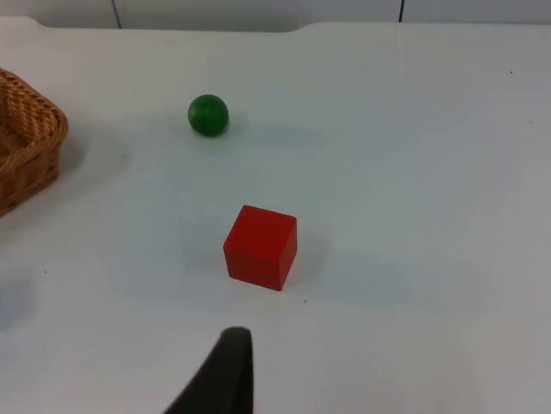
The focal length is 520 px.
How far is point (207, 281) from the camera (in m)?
0.465
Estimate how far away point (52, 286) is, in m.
0.468
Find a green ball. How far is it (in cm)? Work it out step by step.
Pixel: (207, 112)
Opposite edges: (188, 115), (228, 115)
Size in pixels = 228 - 188 = 40 px
Actual size ~ 4.4 cm
Depth = focal length * actual size / size in pixels = 520 * 4.4 / 40 = 57.2 cm
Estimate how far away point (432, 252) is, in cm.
47.7
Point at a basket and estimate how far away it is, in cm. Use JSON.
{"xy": [33, 124], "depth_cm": 55.5}
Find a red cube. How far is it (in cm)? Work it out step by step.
Pixel: (261, 241)
Opposite edges: (250, 282), (270, 211)
Size in pixels = sqrt((270 - 250)**2 + (282 - 211)**2) = 74 px
Actual size ~ 6.4 cm
Depth = focal length * actual size / size in pixels = 520 * 6.4 / 74 = 45.0 cm
